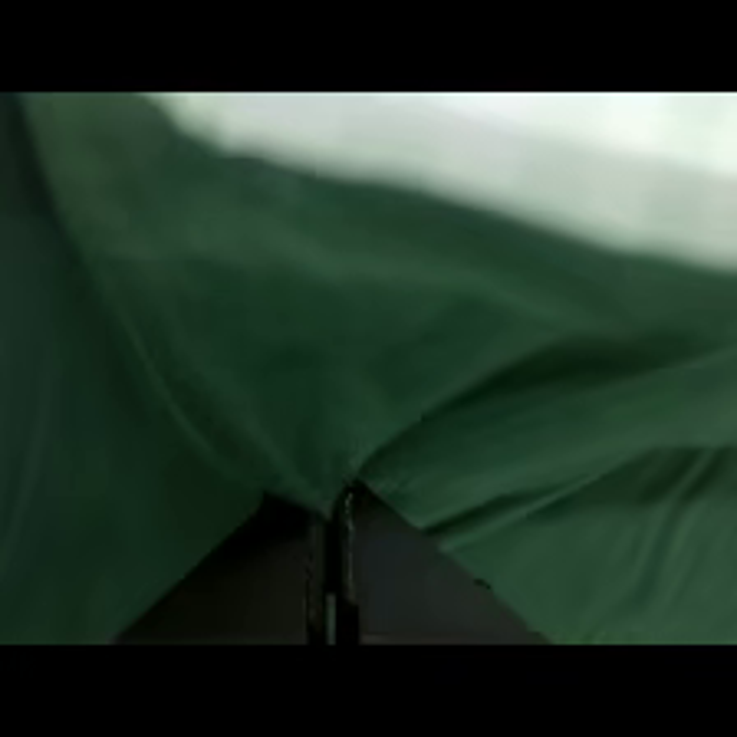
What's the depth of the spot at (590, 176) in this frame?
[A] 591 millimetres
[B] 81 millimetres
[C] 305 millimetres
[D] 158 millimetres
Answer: [C]
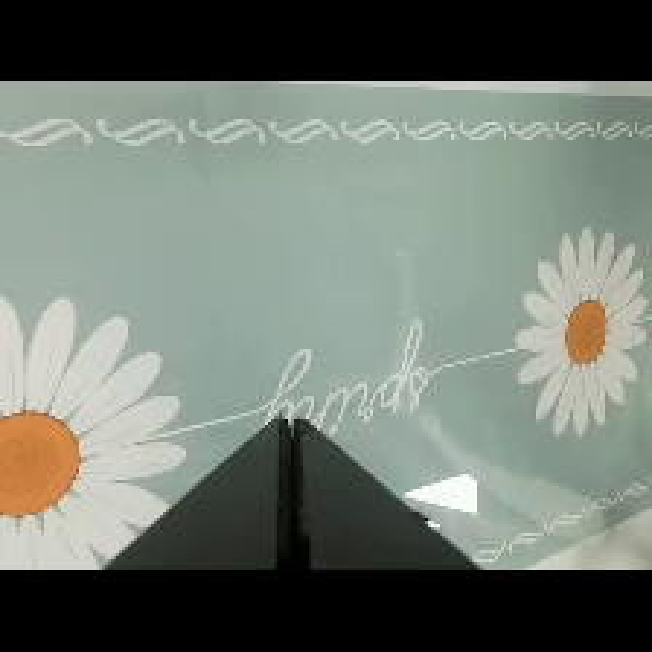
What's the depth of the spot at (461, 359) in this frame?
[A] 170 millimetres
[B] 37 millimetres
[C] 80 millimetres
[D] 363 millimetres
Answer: [D]
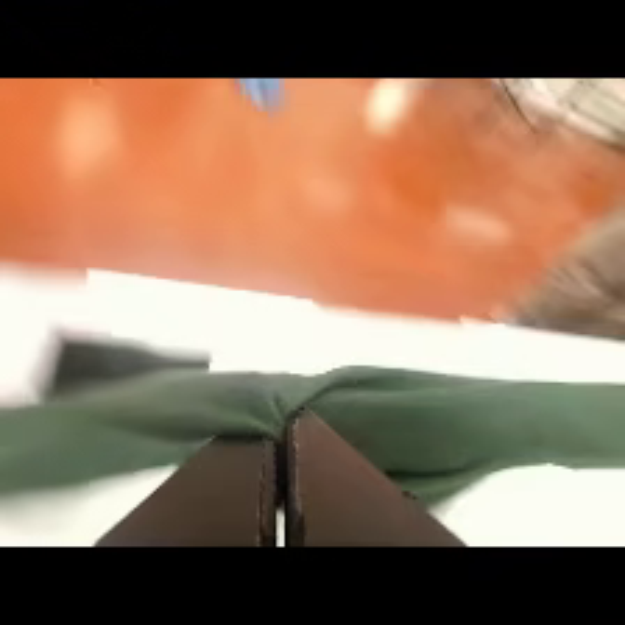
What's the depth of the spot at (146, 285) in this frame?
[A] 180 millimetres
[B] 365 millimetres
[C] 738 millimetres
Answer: [C]
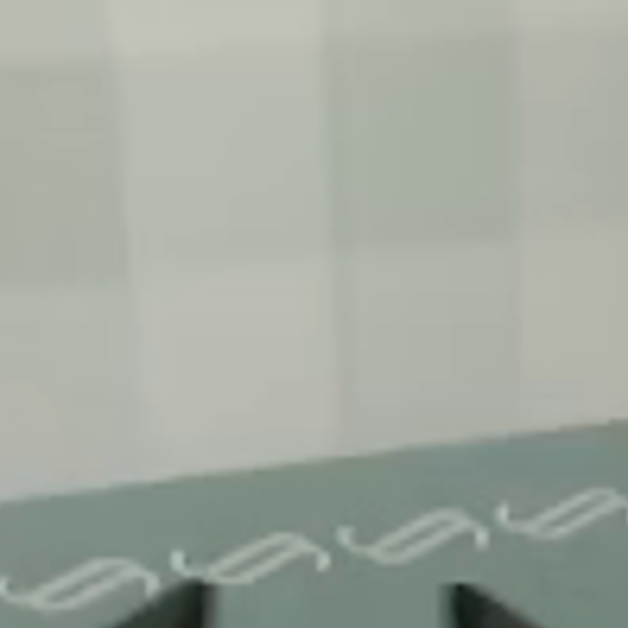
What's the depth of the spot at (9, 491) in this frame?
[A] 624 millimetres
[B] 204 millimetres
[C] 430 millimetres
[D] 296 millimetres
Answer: [D]
